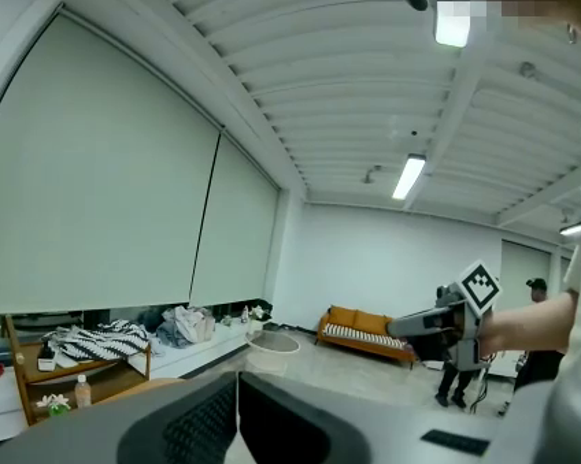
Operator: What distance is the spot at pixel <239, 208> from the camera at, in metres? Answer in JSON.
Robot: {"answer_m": 2.48}
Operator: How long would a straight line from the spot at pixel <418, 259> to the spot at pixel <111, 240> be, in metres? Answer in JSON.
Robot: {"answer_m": 4.53}
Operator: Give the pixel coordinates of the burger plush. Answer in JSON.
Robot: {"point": null}
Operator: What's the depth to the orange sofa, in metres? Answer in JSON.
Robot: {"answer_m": 3.44}
